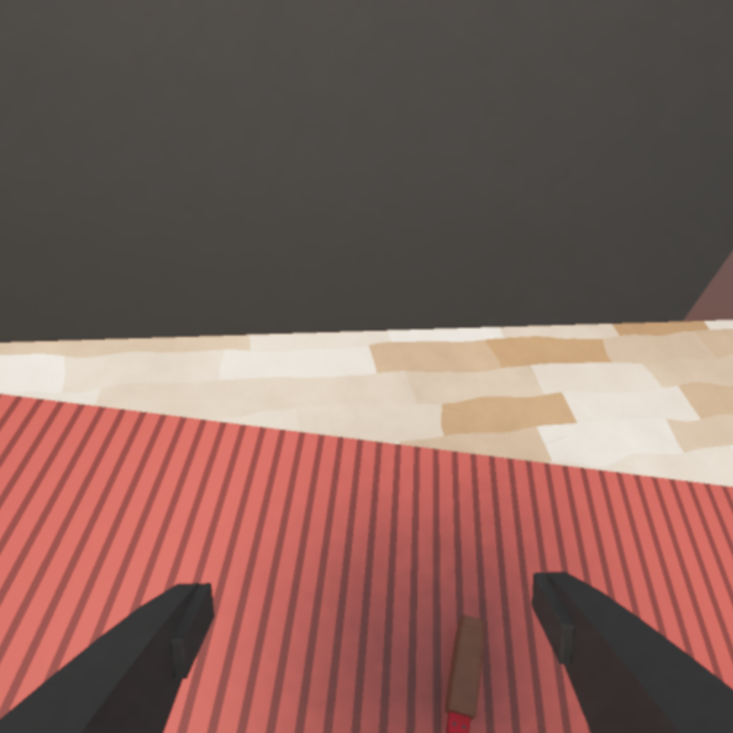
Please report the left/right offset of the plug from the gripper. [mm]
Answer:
34 millimeters right
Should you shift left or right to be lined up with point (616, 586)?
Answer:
right
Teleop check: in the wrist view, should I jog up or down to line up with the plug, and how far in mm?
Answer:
78 millimeters down
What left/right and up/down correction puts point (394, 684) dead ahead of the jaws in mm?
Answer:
8 millimeters right, 82 millimeters down
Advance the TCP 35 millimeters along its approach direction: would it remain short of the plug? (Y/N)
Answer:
Y
